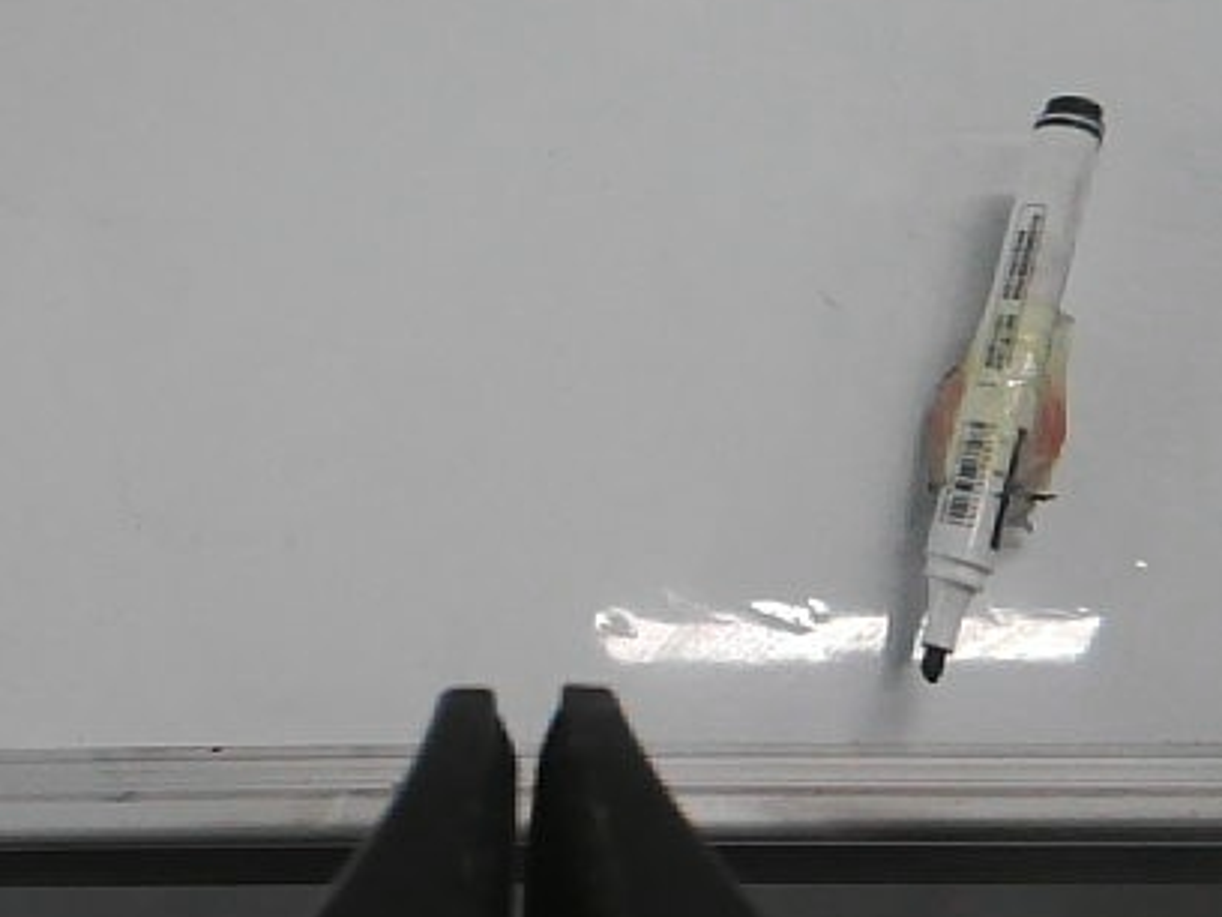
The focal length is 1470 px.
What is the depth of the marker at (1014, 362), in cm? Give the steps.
True size ≈ 13.8 cm
Endpoints: (925, 676), (1090, 100)
Size in the image = sqrt((1090 - 925)^2 + (676 - 100)^2) = 599 px
Distance = focal length * true size / size in the image = 1470 * 13.8 / 599 = 33.9 cm
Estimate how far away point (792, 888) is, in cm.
33.1
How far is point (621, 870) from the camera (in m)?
0.09
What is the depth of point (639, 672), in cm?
33.1
